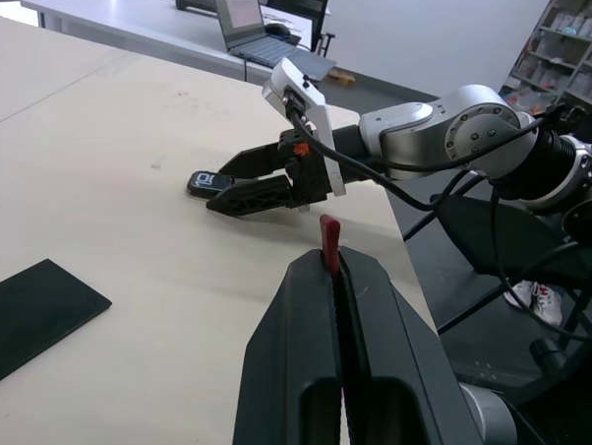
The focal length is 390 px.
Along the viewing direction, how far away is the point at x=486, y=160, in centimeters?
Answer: 29.9 cm
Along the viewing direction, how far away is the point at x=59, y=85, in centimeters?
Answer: 45.0 cm
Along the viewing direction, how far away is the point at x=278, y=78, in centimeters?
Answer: 26.0 cm
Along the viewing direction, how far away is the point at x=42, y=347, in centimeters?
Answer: 19.0 cm
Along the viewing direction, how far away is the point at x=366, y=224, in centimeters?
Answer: 37.2 cm
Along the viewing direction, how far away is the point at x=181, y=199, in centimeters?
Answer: 32.7 cm
